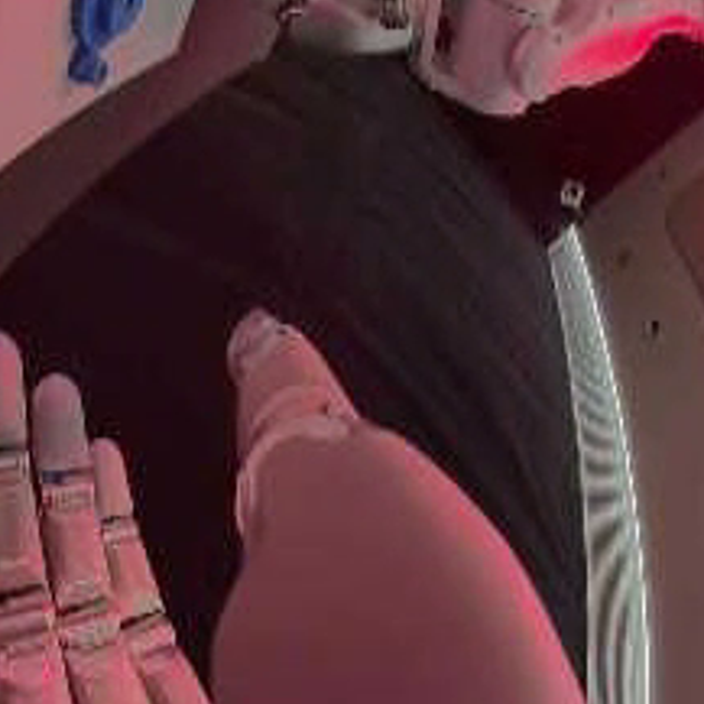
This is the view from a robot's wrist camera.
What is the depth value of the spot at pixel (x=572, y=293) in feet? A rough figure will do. Approx. 9 ft.
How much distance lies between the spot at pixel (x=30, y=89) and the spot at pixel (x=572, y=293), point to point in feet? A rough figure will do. Approx. 10 ft.
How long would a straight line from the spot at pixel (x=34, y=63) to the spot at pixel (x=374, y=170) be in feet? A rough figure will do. Approx. 5 ft.
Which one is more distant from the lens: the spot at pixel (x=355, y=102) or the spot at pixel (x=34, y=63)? The spot at pixel (x=355, y=102).
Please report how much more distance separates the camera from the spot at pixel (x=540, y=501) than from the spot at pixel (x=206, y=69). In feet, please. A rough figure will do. Approx. 3 ft.
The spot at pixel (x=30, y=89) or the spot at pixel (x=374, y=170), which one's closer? The spot at pixel (x=30, y=89).
